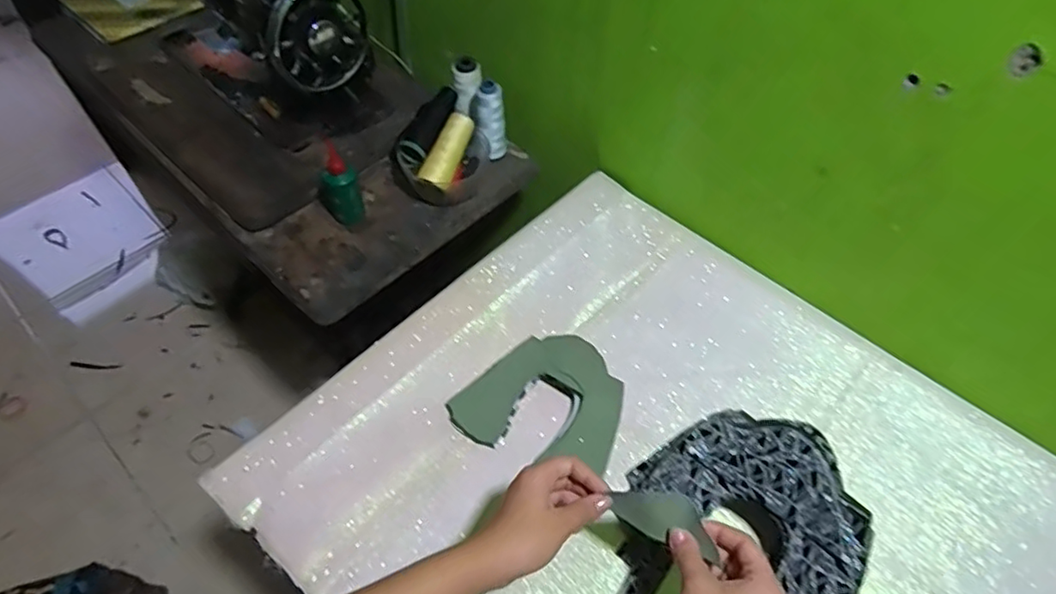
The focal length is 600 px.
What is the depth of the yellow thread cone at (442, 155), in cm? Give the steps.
Edges: (466, 114), (432, 183)
Physical span ≈ 10.4 cm
Span in pixels = √((466 - 432)² + (183 - 114)²) = 77 px
Depth = focal length × physical span / span in pixels = 600 × 10.4 / 77 = 81.0 cm
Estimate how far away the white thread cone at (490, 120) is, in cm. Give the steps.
Edges: (484, 79), (493, 160)
Physical span ≈ 11.4 cm
Span in pixels = √((493 - 484)² + (160 - 79)²) = 81 px
Depth = focal length × physical span / span in pixels = 600 × 11.4 / 81 = 84.4 cm
